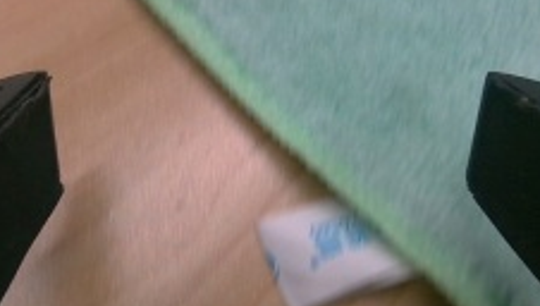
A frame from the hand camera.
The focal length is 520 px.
Range to the spot at x=249, y=182? Answer in a sentence.
In camera coordinates, the spot at x=249, y=182 has a depth of 12.0 centimetres.
Does the spot at x=194, y=101 fall at a range of less than 7 centimetres from the camera? Return a boolean.
false
How far is the spot at x=185, y=149 from me, looking through this camera? Answer in a sentence.
Judging by eye, the spot at x=185, y=149 is 12.2 centimetres from the camera.
What is the distance between the camera and the spot at x=101, y=1? Answer in a sentence.
From the lens, the spot at x=101, y=1 is about 13.3 centimetres away.
Distance from camera to the spot at x=359, y=175: does it exceed 30 centimetres? Return a boolean.
false
